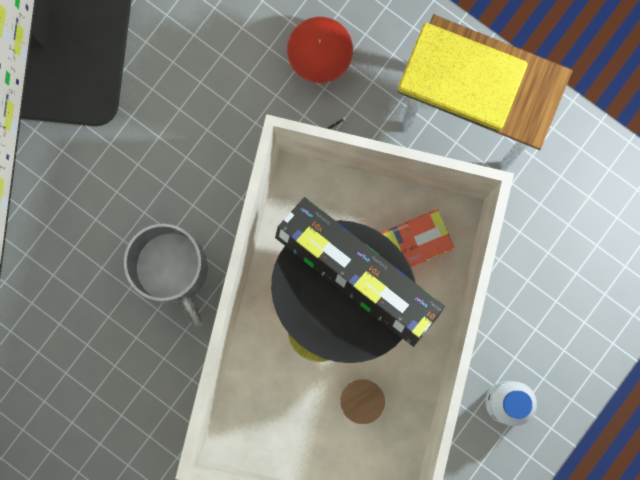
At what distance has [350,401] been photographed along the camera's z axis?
1.53 m

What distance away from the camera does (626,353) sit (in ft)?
5.11

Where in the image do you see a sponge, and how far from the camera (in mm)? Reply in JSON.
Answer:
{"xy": [462, 77], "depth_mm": 1347}

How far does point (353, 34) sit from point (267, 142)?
247 millimetres

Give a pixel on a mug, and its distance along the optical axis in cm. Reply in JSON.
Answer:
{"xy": [167, 267], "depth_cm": 156.5}

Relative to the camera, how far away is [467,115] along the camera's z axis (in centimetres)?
134.6

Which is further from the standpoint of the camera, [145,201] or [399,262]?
[145,201]

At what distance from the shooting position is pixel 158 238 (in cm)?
156.8

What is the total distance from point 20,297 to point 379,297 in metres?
0.43

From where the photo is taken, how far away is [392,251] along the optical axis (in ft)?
4.83

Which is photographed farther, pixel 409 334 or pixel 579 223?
pixel 579 223

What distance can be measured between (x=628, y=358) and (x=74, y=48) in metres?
0.72

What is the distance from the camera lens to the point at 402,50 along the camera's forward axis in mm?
1590

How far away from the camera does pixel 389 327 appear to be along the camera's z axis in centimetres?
142.1

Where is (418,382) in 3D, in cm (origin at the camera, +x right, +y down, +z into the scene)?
(11.1, 16.1, 155.2)

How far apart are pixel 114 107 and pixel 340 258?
349mm

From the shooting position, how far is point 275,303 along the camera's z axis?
55.90 inches

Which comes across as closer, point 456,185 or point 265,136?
point 265,136

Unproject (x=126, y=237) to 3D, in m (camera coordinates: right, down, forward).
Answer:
(-0.221, -0.003, 1.572)
